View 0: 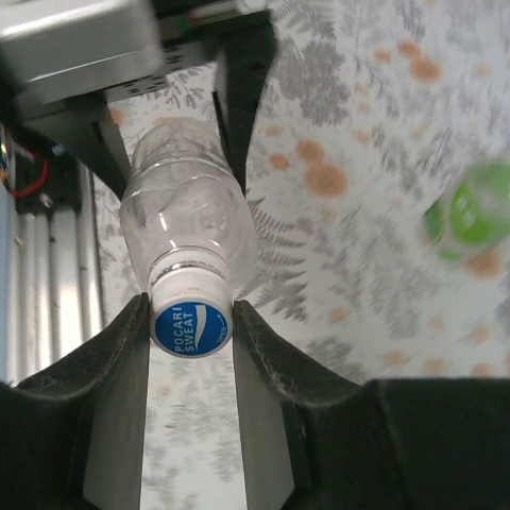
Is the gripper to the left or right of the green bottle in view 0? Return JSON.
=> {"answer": "left"}
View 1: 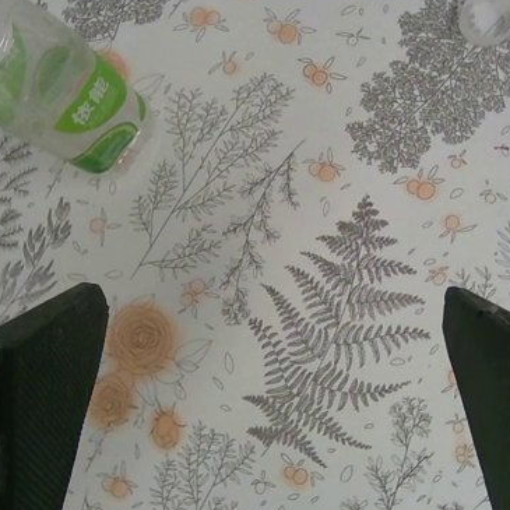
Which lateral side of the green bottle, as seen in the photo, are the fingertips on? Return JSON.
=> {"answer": "right"}
